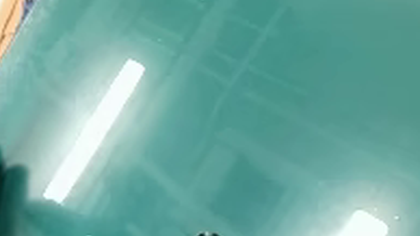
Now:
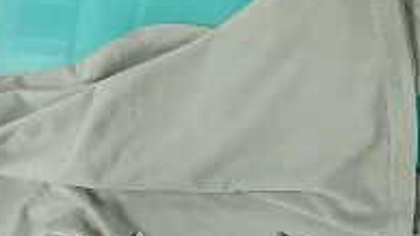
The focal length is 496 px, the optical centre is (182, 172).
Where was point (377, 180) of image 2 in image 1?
out of view
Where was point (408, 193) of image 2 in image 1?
out of view
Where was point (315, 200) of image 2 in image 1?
out of view
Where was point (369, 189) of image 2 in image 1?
out of view
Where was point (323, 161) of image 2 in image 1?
out of view
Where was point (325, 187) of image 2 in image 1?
out of view
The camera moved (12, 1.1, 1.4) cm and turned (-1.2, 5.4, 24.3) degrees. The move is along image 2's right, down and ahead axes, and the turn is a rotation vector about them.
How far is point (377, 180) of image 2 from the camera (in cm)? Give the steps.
Same point in image 1: out of view, so can't triangulate
Estimated depth ≈ 33.1 cm
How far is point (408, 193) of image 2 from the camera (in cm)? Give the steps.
Same point in image 1: out of view, so can't triangulate
Estimated depth ≈ 32.0 cm
